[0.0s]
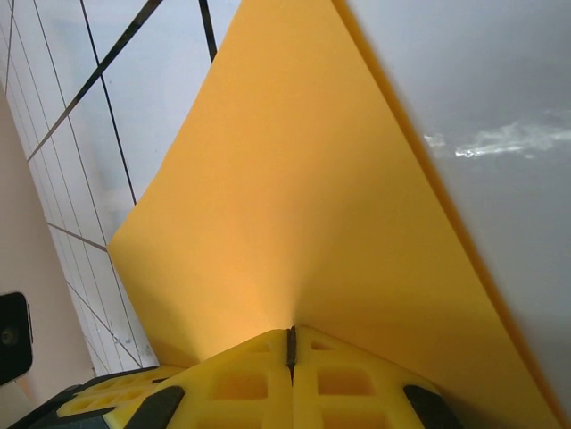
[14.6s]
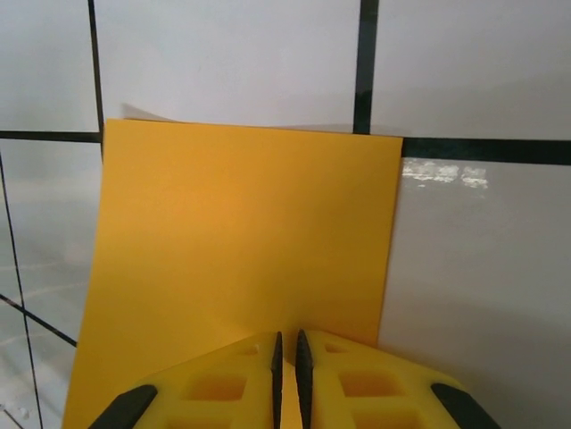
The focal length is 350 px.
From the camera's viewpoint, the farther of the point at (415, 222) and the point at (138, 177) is the point at (138, 177).
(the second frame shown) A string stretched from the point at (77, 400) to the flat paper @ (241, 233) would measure 11.1 centimetres.
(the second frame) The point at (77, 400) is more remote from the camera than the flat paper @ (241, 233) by 4.6 centimetres.
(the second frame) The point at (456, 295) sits 7.0 centimetres from the camera.
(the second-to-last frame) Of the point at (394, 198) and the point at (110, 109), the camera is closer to the point at (394, 198).
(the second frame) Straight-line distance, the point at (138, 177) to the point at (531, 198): 10.6 centimetres.
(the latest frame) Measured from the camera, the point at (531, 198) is 6.0 centimetres away.
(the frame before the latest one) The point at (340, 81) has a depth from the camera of 6.2 centimetres.
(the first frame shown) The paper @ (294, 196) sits 8.1 centimetres from the camera.
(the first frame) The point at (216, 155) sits 10.2 centimetres from the camera.
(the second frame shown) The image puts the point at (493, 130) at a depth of 6.2 centimetres.
